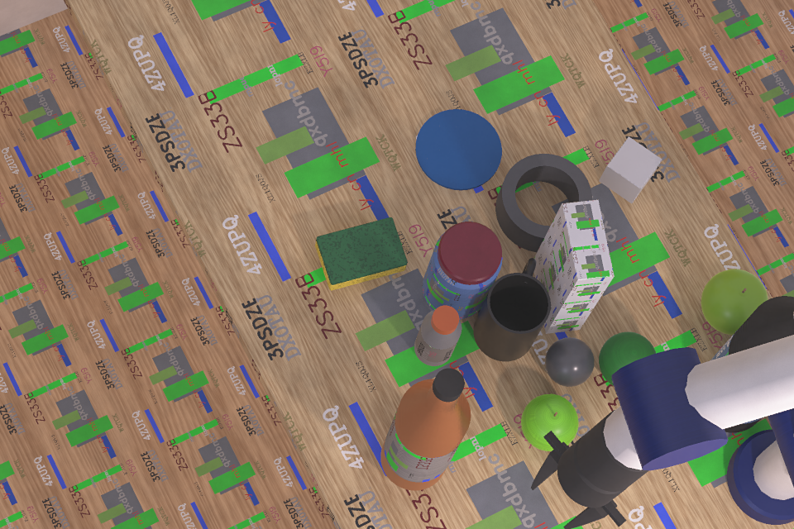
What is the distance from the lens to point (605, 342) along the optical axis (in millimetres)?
2188

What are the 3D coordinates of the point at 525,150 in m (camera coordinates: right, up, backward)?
(0.156, 0.138, -2.304)

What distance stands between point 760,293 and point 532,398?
291 millimetres

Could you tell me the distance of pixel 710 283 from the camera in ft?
7.271

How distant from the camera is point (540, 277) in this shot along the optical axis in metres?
2.220

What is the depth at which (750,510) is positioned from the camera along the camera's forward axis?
7.073ft

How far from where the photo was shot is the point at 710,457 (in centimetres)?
219.6

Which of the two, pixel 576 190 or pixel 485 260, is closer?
pixel 485 260

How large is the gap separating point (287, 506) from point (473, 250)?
105.1 centimetres

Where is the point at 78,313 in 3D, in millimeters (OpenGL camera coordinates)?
(-520, -81, -3117)

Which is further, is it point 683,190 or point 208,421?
point 208,421

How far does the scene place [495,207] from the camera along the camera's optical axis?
7.456ft

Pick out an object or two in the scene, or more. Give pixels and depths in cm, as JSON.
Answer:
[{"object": "bottle", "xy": [437, 335], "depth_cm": 211.6}, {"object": "coaster", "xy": [458, 150], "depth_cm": 229.0}]

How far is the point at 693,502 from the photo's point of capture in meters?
2.176

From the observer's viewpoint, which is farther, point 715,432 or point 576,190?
point 576,190

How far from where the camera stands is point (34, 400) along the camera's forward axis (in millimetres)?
3060

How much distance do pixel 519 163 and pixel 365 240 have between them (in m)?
0.205

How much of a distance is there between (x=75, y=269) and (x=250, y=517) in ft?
1.655
